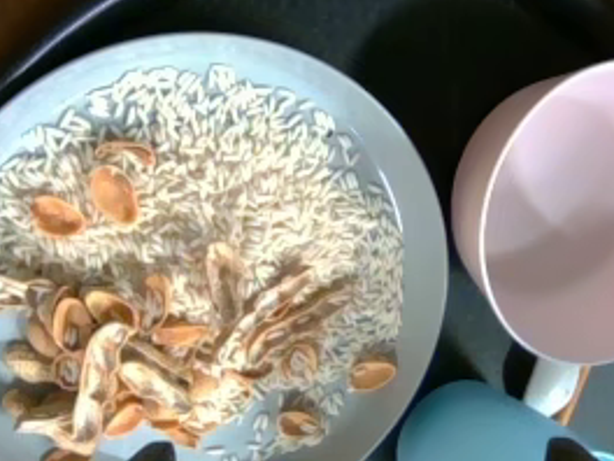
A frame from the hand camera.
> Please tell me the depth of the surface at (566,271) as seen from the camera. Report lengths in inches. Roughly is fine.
About 13 inches.
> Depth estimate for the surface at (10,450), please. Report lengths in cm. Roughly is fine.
About 27 centimetres.
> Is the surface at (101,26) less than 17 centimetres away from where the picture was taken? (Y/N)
N.
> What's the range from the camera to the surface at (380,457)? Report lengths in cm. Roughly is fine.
About 33 centimetres.
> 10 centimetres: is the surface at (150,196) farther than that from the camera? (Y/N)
Y.
